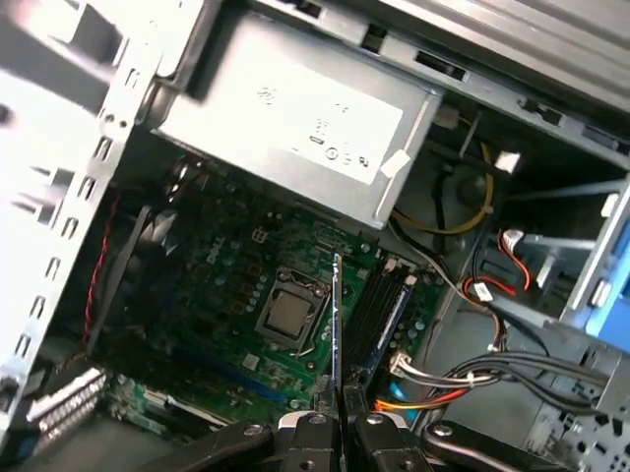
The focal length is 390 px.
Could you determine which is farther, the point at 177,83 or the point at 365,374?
the point at 365,374

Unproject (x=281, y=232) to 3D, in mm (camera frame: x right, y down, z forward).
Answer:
(-29, -8, 351)

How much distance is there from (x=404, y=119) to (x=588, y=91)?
84mm

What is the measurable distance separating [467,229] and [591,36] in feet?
0.513

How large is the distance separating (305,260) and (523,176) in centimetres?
19.9

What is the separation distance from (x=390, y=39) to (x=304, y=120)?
5.8cm

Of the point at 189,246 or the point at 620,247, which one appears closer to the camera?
the point at 620,247

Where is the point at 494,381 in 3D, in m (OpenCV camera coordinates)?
(0.137, 0.106, 0.294)

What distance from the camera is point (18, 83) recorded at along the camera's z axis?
14.05 inches

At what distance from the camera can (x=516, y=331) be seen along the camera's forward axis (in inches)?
11.96

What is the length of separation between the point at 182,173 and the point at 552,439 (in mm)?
403

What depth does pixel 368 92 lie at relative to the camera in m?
0.203

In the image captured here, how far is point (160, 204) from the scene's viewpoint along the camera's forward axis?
255 mm

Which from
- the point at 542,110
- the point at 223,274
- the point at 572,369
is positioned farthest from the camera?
the point at 223,274

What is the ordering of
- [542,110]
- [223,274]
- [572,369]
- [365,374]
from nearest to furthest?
[542,110] < [572,369] < [365,374] < [223,274]

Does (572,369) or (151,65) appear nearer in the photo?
(151,65)

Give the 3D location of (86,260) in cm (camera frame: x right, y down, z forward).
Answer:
(-12.0, 1.0, 20.5)

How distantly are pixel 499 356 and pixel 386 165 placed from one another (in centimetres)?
18.7

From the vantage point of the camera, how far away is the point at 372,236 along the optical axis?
0.356 meters

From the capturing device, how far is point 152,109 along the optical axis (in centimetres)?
20.5

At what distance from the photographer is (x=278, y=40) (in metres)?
0.203

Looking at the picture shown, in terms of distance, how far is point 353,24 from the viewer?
0.633ft

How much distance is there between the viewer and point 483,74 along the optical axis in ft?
0.623
